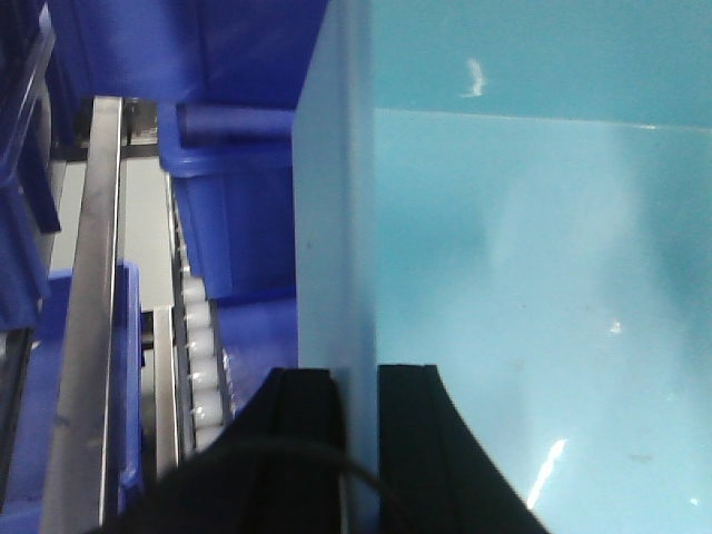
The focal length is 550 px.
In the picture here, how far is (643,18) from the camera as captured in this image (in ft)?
0.752

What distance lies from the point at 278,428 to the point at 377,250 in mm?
146

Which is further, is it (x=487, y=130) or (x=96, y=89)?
(x=96, y=89)

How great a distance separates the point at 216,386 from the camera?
19.92 inches

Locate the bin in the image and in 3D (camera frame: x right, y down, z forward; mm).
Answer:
[534,278], at (77, 15, 221)

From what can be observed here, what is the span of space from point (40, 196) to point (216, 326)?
8.12 inches

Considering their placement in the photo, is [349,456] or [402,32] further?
[402,32]

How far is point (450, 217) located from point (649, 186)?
0.088 meters

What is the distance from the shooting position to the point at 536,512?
0.670 ft

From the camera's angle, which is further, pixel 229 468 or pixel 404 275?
pixel 404 275

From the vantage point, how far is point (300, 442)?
0.289 ft

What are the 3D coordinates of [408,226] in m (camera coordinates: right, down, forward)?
(0.028, -0.007, 0.231)

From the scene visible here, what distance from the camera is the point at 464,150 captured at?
0.239 meters

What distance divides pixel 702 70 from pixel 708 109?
0.018 m

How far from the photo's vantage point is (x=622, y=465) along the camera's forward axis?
0.212 m

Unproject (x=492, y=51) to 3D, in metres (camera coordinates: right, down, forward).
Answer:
(0.064, -0.082, 0.237)

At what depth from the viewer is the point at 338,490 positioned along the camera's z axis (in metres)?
0.079

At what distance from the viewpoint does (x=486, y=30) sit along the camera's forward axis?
9.08 inches
